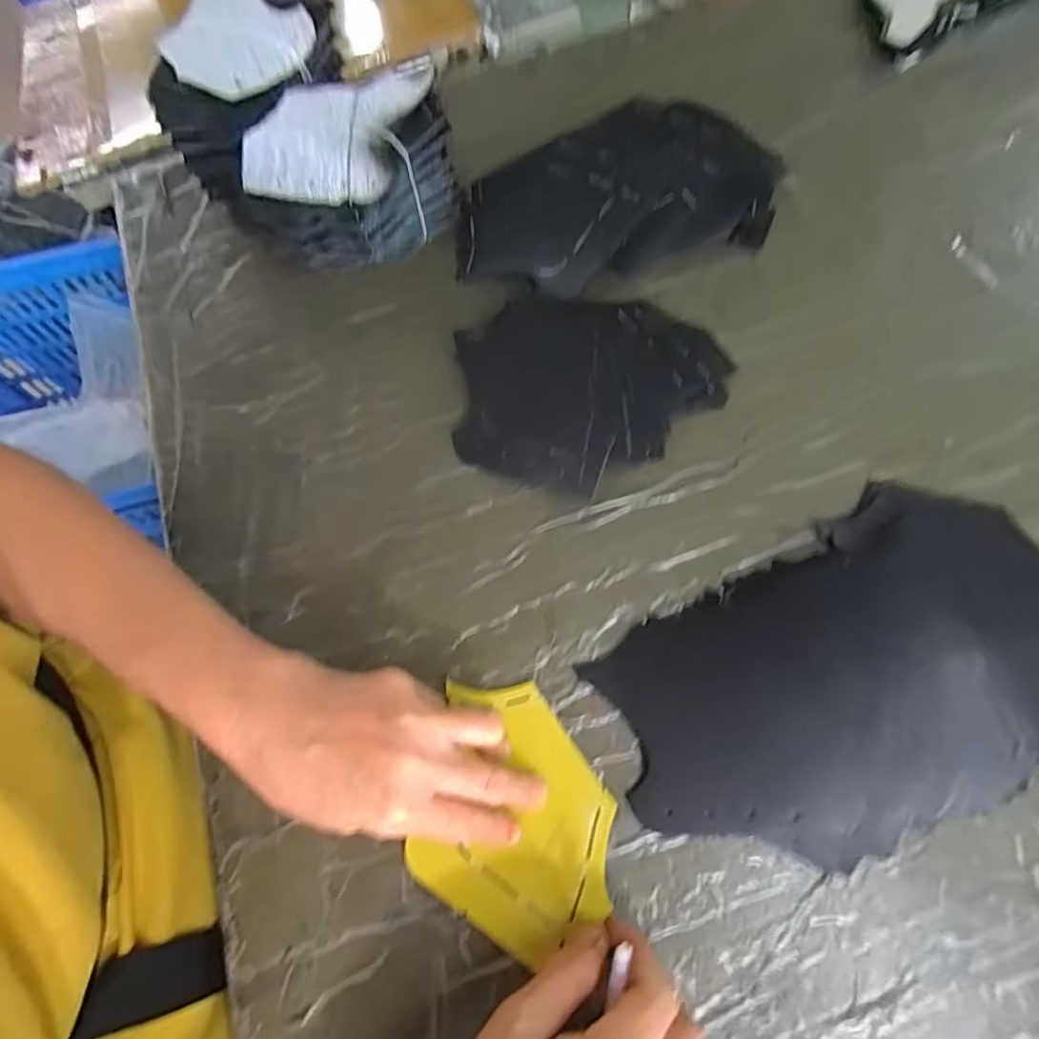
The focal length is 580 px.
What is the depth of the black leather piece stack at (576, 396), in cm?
40.0
